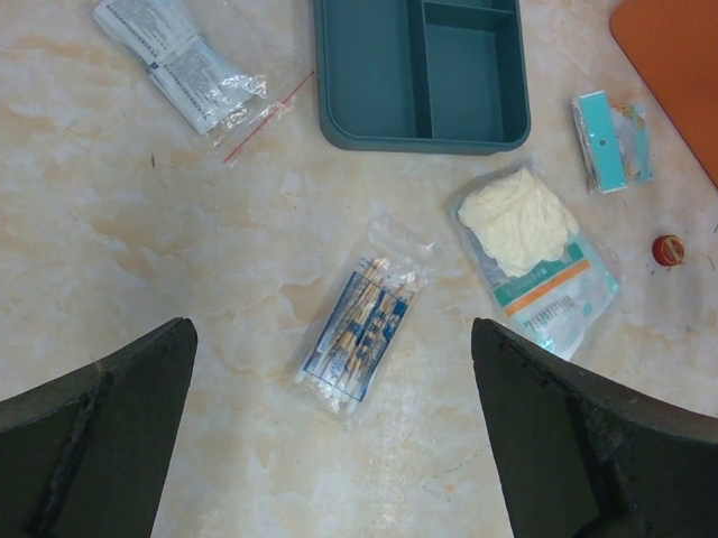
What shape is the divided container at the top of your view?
It is rectangular with rounded corners.
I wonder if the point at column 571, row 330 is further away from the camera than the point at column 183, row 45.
Yes
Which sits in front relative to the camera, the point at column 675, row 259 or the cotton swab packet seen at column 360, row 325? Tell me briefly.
The cotton swab packet seen at column 360, row 325.
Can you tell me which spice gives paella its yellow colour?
Saffron
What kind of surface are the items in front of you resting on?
A beige, marble-patterned surface
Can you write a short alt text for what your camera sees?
Several small plastic packets and a divided container lie spread out below a pair of dark gripper fingers.
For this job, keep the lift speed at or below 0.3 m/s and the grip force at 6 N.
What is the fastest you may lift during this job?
You may lift at up to 0.3 m/s.
